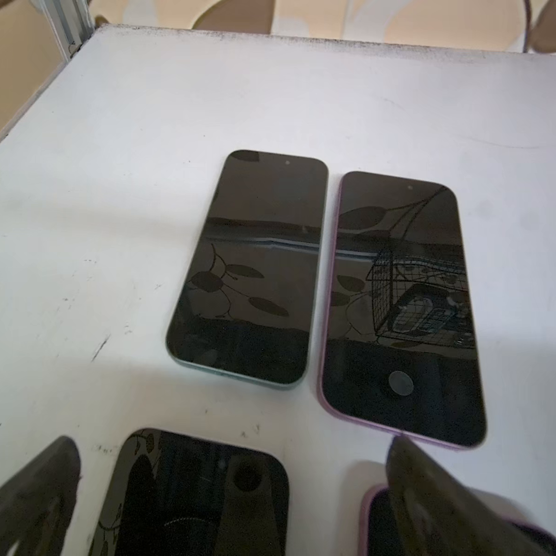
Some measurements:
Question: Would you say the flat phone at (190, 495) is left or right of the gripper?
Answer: Left.

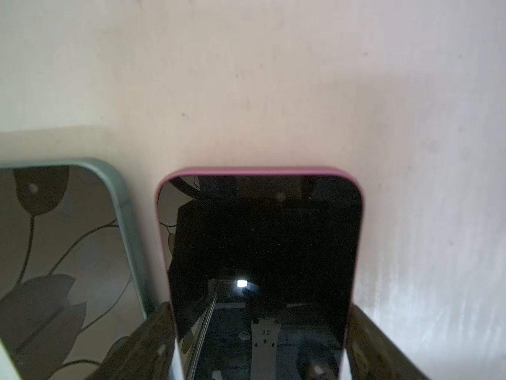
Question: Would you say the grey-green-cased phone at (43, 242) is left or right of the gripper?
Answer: Left.

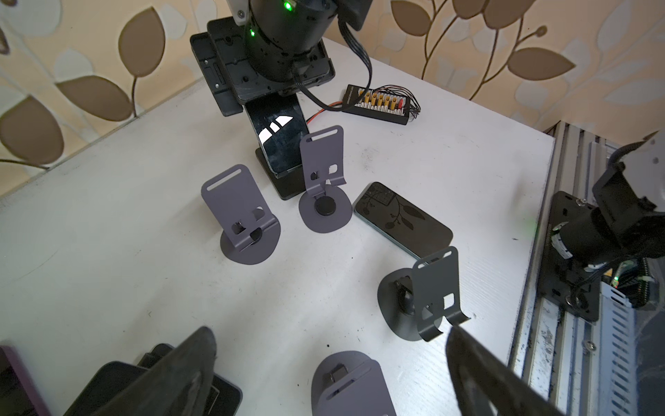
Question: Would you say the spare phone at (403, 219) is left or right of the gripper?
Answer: Right.

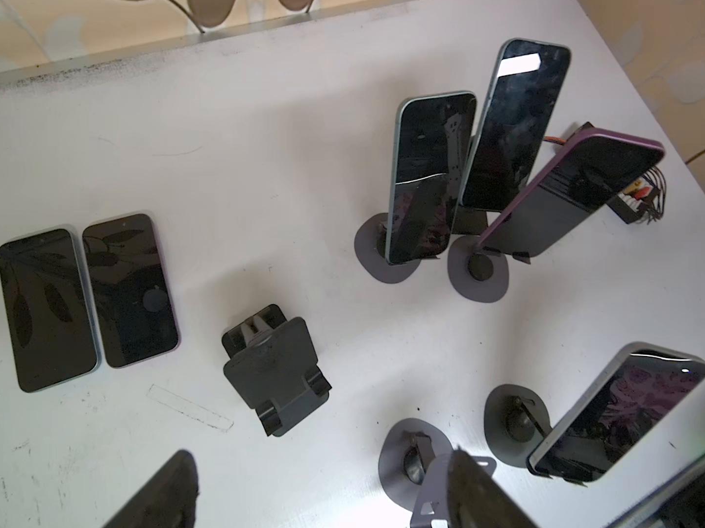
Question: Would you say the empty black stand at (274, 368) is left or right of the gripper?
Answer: Left.

